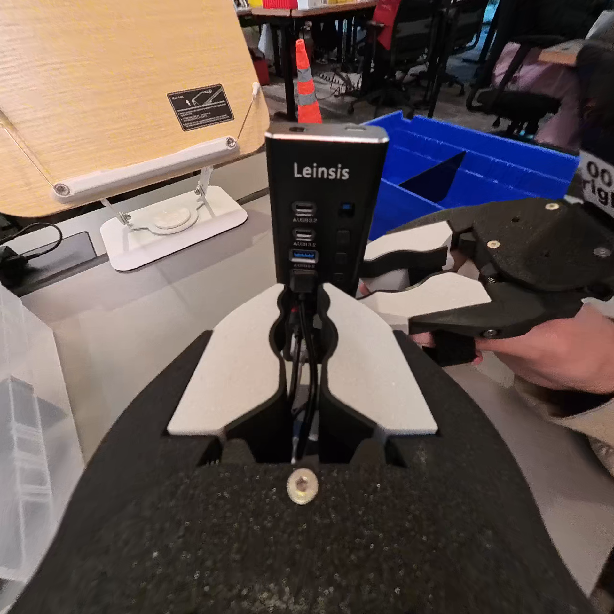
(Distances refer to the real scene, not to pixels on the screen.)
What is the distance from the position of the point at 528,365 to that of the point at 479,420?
13.6cm

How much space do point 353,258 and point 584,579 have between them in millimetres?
263

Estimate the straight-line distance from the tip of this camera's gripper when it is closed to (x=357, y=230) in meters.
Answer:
0.04

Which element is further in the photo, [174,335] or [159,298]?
[159,298]

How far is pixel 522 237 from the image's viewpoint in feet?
0.46

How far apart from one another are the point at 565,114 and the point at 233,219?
6.067 feet

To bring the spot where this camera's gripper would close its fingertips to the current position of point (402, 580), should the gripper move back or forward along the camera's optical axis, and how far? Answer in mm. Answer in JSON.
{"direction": "back", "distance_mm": 104}

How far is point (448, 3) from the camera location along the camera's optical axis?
6.967 ft

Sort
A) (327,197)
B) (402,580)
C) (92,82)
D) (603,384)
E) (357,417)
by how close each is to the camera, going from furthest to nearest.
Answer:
1. (92,82)
2. (603,384)
3. (327,197)
4. (357,417)
5. (402,580)

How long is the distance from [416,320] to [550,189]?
385 millimetres

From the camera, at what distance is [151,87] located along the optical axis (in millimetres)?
297

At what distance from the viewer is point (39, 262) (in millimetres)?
408

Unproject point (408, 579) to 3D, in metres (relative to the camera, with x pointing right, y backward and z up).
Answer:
(0.015, -0.039, -0.041)

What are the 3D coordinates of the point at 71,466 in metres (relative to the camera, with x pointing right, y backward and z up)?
(-0.194, -0.212, -0.131)

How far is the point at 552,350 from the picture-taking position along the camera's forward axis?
0.461 feet

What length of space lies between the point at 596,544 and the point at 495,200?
412 millimetres

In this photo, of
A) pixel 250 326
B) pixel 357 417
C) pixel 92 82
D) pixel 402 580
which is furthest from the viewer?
pixel 92 82

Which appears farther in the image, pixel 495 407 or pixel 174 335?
pixel 174 335

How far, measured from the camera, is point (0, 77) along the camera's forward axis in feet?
0.80

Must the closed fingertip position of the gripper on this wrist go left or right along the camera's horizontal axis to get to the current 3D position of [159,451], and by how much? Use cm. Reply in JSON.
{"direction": "left", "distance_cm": 3.2}

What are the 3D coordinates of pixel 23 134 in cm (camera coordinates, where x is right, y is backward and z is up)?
(-28.4, -25.8, 17.3)

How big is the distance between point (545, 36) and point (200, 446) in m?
2.11

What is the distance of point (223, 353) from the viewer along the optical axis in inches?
3.31

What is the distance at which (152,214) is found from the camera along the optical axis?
18.40 inches

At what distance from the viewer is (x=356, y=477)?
50 mm

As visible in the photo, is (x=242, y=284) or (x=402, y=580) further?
(x=242, y=284)

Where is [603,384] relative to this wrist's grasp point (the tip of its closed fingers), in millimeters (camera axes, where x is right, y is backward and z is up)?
(177, -9, -56)
